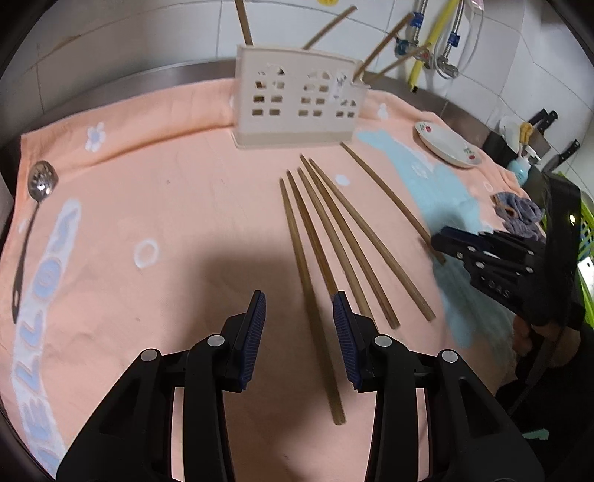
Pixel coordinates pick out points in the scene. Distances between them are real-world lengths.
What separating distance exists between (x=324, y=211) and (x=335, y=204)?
2.1 centimetres

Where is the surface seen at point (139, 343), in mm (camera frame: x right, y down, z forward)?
(-114, 74, 121)

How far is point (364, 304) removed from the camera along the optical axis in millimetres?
172

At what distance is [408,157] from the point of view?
37.5 cm

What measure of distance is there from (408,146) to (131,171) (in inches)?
19.38

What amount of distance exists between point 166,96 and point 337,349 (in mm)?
375

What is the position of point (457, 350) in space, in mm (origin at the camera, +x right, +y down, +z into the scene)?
(144, 101, 154)

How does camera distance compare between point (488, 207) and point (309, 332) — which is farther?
point (488, 207)

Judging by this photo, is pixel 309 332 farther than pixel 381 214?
No

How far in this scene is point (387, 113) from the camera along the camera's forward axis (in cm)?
44.5

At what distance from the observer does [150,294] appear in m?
0.147

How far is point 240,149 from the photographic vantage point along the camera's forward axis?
287 mm

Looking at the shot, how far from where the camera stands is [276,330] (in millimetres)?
151

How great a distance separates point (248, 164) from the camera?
26.7cm

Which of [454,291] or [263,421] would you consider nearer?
[263,421]

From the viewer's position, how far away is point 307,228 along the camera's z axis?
0.216 metres

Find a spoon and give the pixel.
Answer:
(35, 208)

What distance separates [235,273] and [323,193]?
13.5cm
